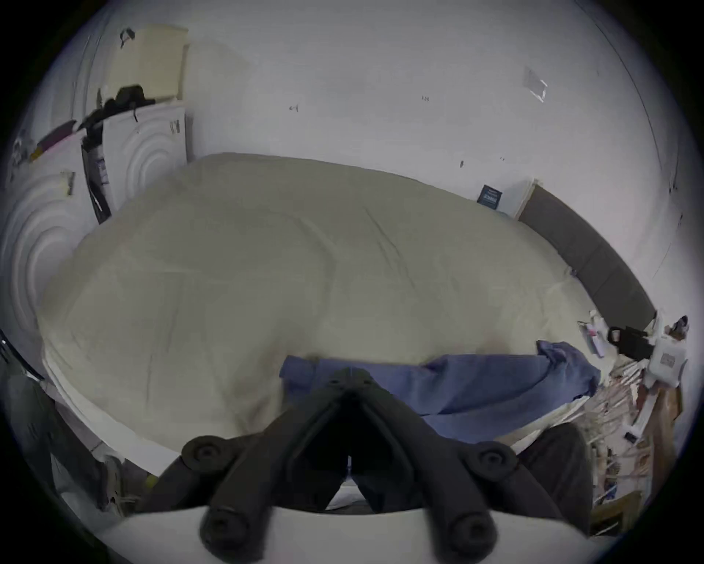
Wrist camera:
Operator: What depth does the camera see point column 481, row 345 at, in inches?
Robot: It's 11.7in away.
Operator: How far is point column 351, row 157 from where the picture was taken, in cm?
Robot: Close to 99.3cm.
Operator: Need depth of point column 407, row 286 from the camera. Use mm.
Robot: I'd estimate 355mm.
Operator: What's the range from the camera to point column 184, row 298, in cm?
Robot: Approximately 24.0cm.
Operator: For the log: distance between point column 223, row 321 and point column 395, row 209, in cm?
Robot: Roughly 55.0cm.
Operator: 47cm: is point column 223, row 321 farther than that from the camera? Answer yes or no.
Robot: no
